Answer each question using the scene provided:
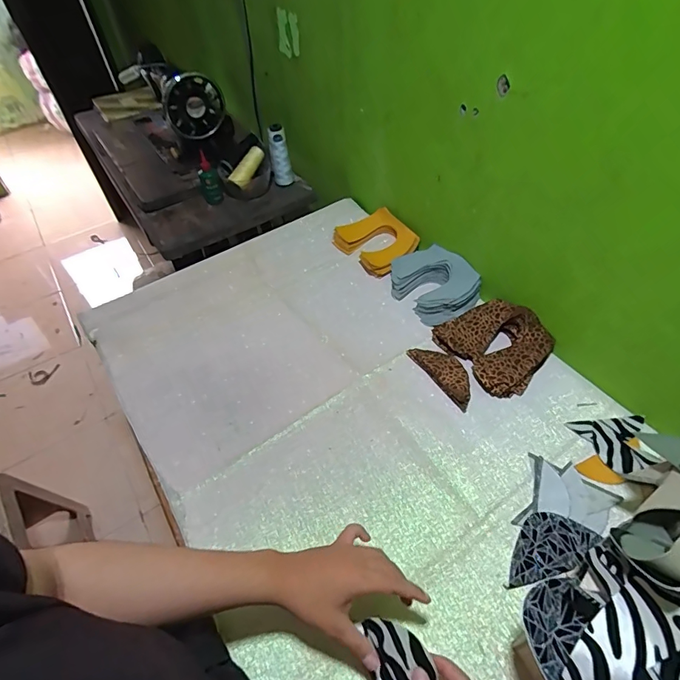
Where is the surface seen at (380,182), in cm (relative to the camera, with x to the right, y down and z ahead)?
(9.3, -36.3, 100.4)

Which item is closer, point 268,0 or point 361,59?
point 361,59

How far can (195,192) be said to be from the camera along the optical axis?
1056mm

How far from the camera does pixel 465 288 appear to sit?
75.4 cm

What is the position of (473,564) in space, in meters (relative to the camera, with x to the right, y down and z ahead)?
(0.157, 0.263, 0.511)

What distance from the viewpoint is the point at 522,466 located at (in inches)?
22.90

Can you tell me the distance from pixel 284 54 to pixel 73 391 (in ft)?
4.416

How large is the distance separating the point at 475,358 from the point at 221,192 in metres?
0.720

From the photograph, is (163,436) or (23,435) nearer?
(163,436)

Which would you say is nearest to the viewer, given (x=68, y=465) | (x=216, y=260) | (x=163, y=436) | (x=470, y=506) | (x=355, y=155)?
(x=470, y=506)

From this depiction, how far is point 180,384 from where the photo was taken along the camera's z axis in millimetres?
712

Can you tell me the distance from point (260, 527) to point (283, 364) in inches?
10.24

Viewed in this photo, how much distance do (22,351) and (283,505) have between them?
1681 millimetres

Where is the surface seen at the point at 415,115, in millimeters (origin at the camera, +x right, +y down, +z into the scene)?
(142, -422, 819)

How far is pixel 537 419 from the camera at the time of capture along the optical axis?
2.041ft

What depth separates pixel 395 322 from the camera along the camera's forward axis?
0.762 meters

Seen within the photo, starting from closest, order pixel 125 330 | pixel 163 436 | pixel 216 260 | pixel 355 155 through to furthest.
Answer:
pixel 163 436 → pixel 125 330 → pixel 216 260 → pixel 355 155

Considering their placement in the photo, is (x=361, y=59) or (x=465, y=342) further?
(x=361, y=59)

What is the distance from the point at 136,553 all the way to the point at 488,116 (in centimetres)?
65.0

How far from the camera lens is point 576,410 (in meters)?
0.620

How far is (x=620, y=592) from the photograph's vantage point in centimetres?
34.4

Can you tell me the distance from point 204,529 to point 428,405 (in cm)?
34.7

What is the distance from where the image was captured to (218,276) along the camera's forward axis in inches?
33.78
